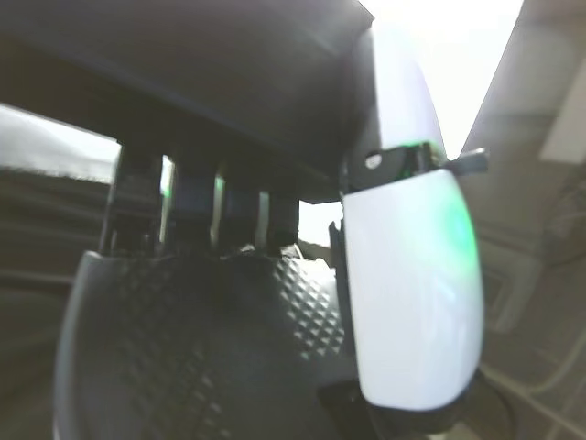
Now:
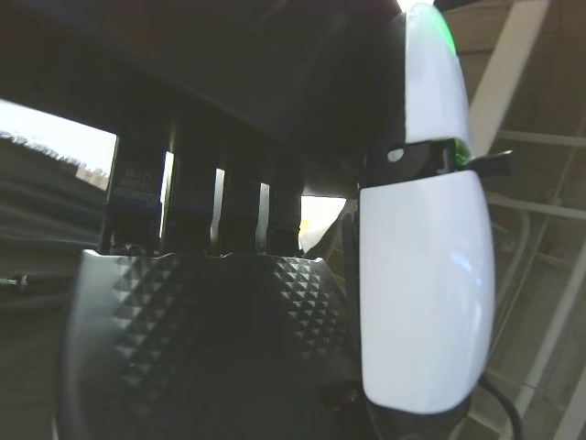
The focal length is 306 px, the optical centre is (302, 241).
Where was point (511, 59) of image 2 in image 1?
out of view
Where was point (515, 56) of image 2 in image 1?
out of view
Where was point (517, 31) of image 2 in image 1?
out of view
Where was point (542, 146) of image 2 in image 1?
out of view
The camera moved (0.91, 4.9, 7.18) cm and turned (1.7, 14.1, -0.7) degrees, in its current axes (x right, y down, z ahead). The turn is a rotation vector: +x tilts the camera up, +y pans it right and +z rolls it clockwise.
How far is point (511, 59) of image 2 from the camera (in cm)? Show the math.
In image 1: out of view, so can't triangulate
Depth ~ 177.8 cm
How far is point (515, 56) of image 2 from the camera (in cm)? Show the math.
In image 1: out of view, so can't triangulate
Depth ~ 177.5 cm
